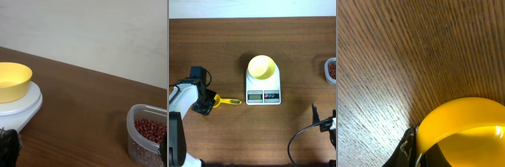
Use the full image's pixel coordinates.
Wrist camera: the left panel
left/right shift for the scale at (14, 104): left: 6 inches
end effector to the scale at (14, 104) axial: 8 inches
